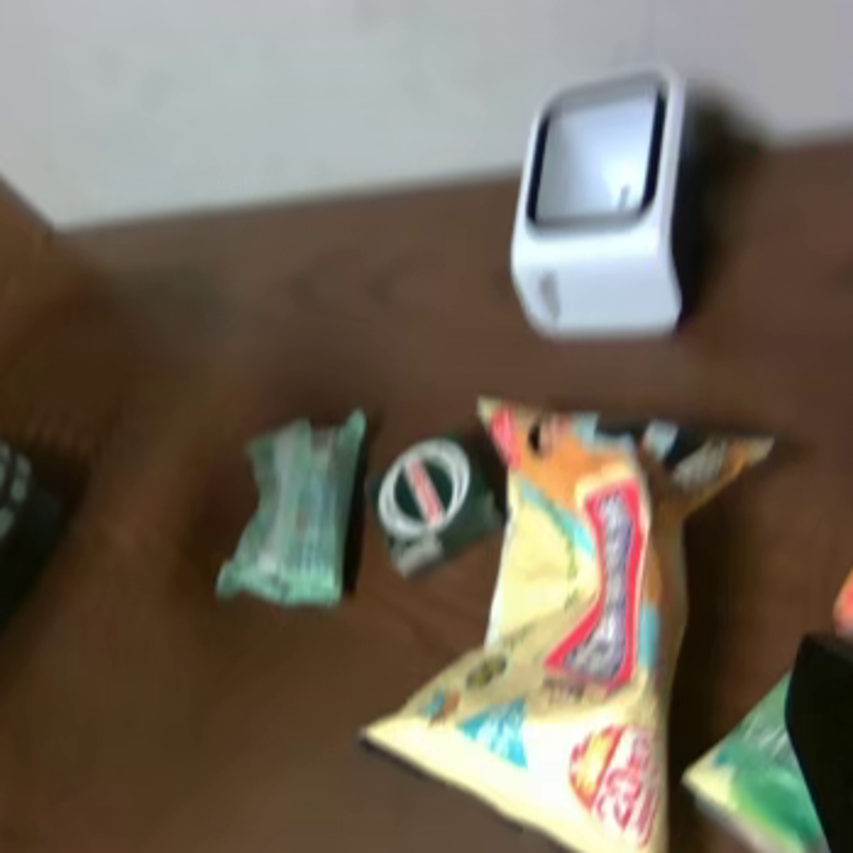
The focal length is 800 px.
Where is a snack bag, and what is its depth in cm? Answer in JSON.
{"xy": [531, 724], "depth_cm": 29.6}
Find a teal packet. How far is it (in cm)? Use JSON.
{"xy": [287, 563], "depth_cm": 44.8}
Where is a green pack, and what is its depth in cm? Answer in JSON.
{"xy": [744, 780], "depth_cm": 27.2}
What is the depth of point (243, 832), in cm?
40.8
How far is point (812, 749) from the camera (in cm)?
8.6
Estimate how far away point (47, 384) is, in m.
0.795
